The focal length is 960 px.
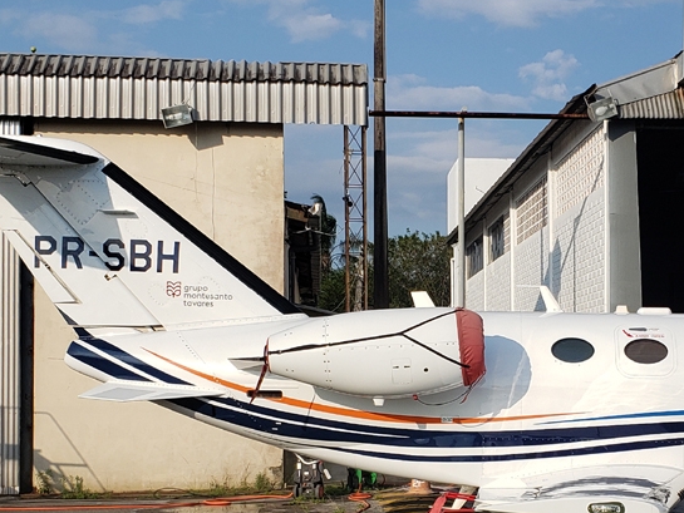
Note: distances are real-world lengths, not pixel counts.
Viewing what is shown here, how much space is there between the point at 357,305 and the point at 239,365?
50.4 feet

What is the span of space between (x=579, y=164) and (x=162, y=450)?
10.3 metres

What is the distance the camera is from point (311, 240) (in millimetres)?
28936

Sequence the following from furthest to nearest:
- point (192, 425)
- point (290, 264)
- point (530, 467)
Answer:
1. point (290, 264)
2. point (192, 425)
3. point (530, 467)

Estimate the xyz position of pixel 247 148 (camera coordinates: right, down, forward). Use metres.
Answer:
(-1.61, -1.86, 17.62)

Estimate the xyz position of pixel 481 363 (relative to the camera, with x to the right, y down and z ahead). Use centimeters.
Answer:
(138, 105, 941)

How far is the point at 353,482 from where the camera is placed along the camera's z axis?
16.5 metres

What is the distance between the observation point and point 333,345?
9.45 meters

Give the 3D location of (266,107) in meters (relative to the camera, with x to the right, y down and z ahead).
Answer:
(-1.26, -2.56, 17.45)

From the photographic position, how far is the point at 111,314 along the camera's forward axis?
10.7m

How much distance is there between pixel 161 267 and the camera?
35.3ft

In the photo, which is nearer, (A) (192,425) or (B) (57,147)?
(B) (57,147)

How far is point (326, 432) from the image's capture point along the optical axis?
33.1 ft

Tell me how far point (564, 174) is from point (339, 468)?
9.02 metres

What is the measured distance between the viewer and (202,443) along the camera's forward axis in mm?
16974

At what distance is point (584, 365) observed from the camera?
9.81 m

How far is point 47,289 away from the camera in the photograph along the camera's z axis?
1086cm

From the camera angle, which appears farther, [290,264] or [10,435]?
[290,264]

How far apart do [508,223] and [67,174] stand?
20.1 meters

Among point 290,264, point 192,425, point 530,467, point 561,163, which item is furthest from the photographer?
point 290,264

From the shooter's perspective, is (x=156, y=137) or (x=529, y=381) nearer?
(x=529, y=381)

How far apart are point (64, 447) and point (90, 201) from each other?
25.6 ft

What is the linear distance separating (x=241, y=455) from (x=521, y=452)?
8187mm
